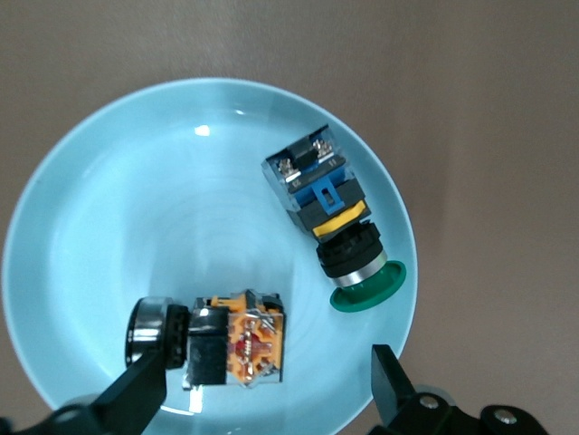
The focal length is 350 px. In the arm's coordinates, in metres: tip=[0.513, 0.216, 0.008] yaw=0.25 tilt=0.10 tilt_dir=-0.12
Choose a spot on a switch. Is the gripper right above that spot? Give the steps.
Switch: pixel (241, 340)
Spot straight below the gripper: (270, 354)
Offset right in the picture ~ -0.013 m
Offset up in the picture ~ 0.010 m
Picture right, in the arm's axes = (cos(yaw), sin(yaw)) = (cos(0.25), sin(0.25)) = (0.969, 0.247)
Picture up, in the arm's axes = (-sin(yaw), cos(yaw)) = (-0.247, 0.969)
Move = offset right * picture right + offset up * picture up = -0.013 * (0.969, 0.247) + 0.010 * (-0.247, 0.969) = (-0.015, 0.006) m
New position = tip + move = (0.513, 0.216) + (-0.015, 0.006) = (0.498, 0.222) m
Length of the move = sqrt((-0.015)**2 + 0.006**2) = 0.016 m
Lined up (within 0.02 m)? 0.016 < 0.02, so yes
